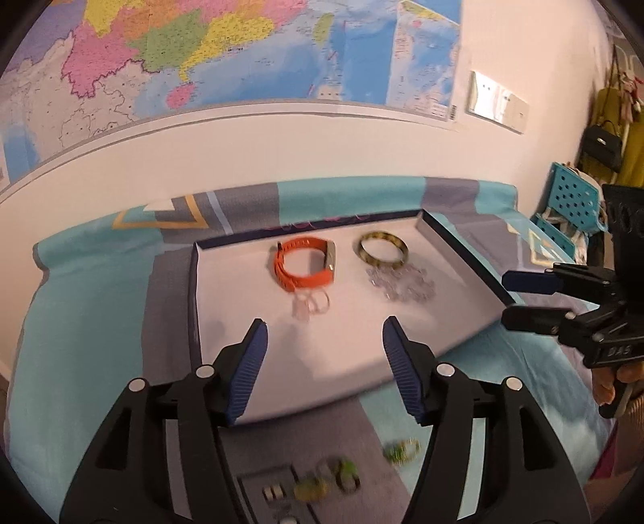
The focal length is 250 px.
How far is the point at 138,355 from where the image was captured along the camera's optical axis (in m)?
0.159

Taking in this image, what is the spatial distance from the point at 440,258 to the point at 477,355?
13.8cm

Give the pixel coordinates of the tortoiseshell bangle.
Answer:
(382,248)

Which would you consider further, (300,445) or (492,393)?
(300,445)

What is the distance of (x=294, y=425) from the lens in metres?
0.143

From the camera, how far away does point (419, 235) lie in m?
0.327

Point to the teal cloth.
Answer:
[81, 322]

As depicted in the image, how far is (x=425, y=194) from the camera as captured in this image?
40.1cm

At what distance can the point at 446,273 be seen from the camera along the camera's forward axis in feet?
0.899

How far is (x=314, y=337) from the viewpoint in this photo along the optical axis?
0.198 metres

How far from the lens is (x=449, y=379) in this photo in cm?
6.7

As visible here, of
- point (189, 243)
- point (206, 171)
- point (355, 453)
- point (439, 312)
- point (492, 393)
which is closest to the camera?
point (492, 393)

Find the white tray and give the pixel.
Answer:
(226, 290)

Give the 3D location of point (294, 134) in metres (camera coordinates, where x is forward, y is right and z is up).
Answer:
(0.291, -0.038, 0.161)

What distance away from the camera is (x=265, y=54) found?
20.9cm

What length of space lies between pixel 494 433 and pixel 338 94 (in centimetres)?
35.1

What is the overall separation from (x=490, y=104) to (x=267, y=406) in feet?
1.904

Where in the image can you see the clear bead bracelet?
(402, 282)

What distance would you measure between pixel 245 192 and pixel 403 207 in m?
0.253

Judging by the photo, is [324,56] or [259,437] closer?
[259,437]

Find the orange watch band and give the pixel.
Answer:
[304,264]

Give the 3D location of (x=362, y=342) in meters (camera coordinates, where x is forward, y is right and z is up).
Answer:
(0.198, 0.032, -0.069)
